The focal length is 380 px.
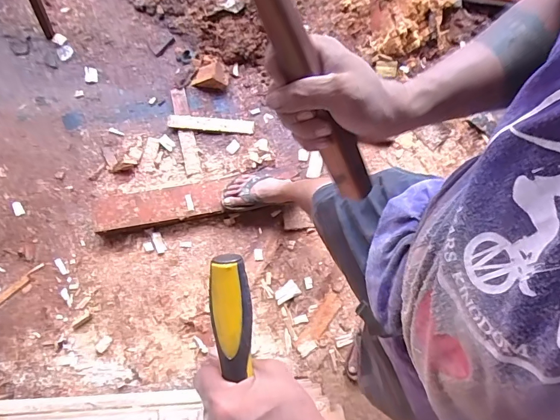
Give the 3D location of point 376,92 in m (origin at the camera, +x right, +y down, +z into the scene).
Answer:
(0.077, -0.094, 0.310)

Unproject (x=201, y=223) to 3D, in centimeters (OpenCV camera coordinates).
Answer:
(-25.9, 4.5, 125.5)

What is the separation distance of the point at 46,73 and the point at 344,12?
111.8cm

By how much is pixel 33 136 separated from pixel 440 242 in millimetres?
1442

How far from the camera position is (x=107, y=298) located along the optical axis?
3.972 feet

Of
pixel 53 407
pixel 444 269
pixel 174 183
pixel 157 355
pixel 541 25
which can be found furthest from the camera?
pixel 174 183

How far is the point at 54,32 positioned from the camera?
4.785ft

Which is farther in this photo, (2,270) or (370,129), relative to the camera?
(2,270)

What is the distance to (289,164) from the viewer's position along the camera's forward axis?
1.311 m

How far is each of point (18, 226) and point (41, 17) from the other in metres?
0.779

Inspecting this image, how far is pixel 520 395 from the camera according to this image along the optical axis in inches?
10.06

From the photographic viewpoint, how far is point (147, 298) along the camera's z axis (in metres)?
1.208

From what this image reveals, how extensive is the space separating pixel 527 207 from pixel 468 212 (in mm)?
47

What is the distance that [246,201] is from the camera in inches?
47.09

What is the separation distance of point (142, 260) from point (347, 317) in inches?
26.82

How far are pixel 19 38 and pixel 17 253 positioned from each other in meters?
0.851

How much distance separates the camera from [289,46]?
0.310 meters

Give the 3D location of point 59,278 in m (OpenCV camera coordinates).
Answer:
(-0.708, 0.220, 1.219)

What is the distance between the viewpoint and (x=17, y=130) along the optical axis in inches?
52.58

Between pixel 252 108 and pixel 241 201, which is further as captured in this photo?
pixel 252 108

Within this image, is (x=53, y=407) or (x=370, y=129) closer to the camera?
(x=370, y=129)

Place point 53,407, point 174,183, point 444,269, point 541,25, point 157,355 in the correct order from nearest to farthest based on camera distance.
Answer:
point 444,269 < point 541,25 < point 53,407 < point 157,355 < point 174,183

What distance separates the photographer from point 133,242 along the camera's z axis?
124.6 cm
